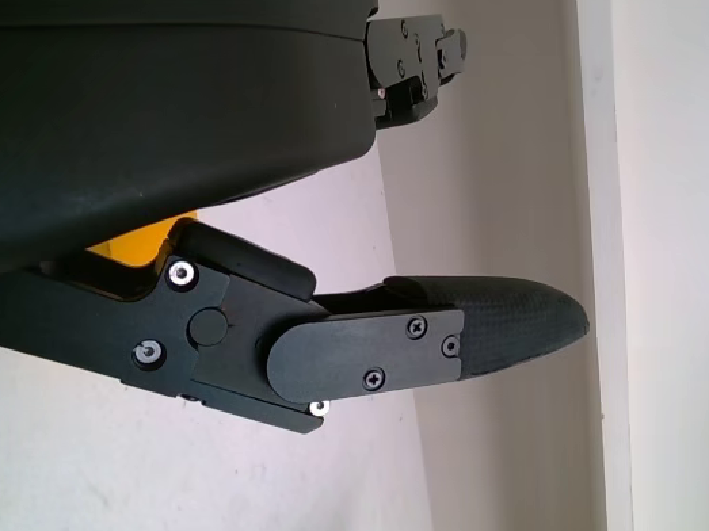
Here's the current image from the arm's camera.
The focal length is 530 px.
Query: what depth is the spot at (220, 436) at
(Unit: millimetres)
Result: 287 mm
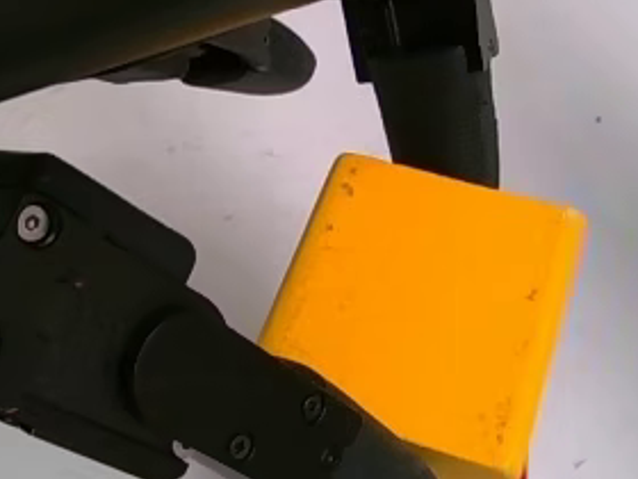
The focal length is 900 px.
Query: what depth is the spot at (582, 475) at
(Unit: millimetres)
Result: 261 mm
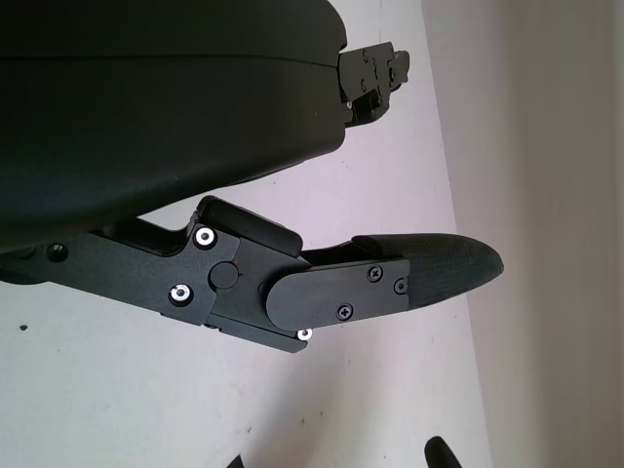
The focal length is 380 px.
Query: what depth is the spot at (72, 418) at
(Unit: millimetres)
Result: 163 mm
